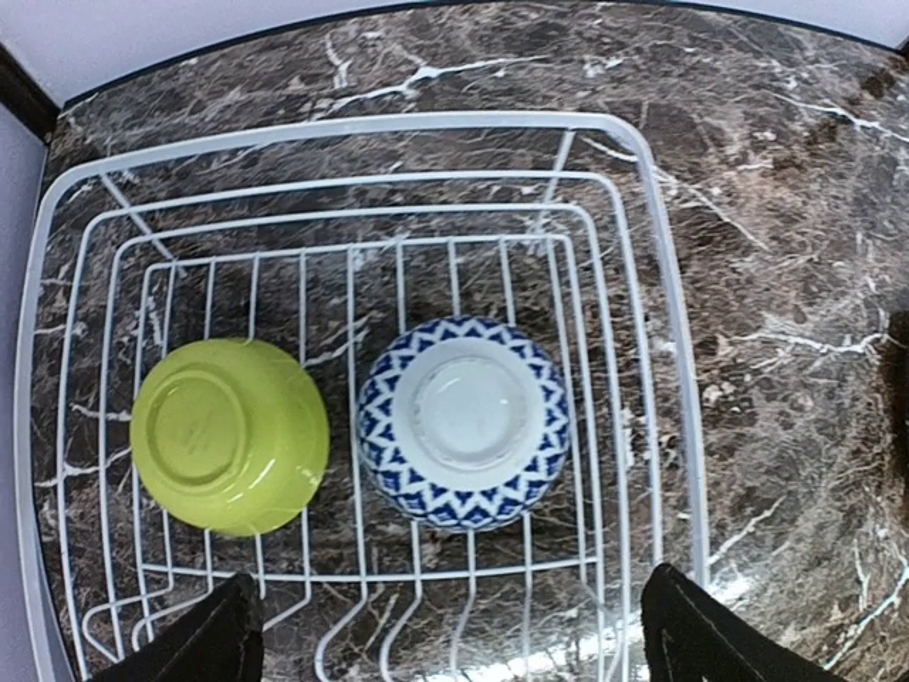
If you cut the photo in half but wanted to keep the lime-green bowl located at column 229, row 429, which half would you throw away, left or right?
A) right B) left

A

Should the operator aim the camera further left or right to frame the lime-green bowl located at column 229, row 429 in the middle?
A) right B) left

B

